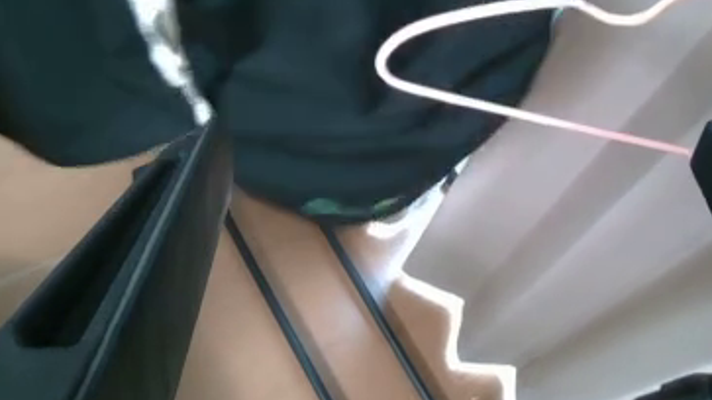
Query: the depth at the spot at pixel [363, 275]? Measure in m. A rough figure will do.
Result: About 1.2 m
Query: Depth reading at the spot at pixel [59, 242]? Measure in m. A rough figure will do.
Result: About 1.2 m
Query: Let me know the depth of the spot at pixel [310, 377]. Measure in m. A rough figure will do.
Result: About 1.1 m
Query: If I drew a straight line from the spot at pixel [287, 234] to the spot at pixel [379, 261], how long would it be? Measure in m. A rough figure will do.
Result: About 0.2 m
Query: How far does the camera sit from the spot at pixel [287, 234]? Measure in m. A rough figure will do.
Result: About 1.2 m
